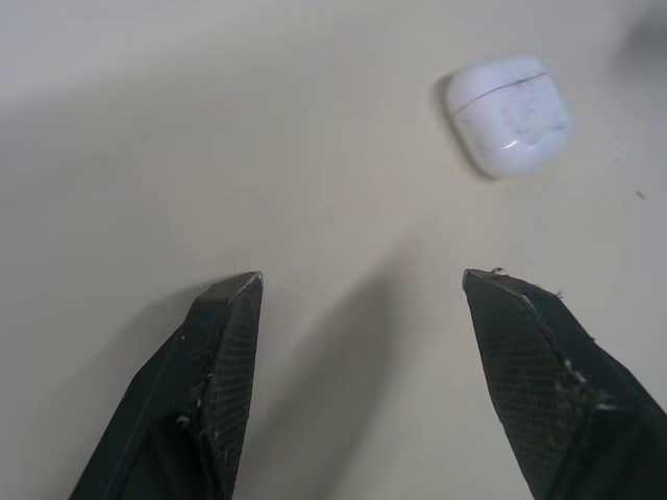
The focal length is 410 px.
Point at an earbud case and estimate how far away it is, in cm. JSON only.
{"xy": [508, 113], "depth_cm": 14.8}
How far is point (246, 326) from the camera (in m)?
0.086
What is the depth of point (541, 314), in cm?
7.0
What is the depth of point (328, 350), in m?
0.106
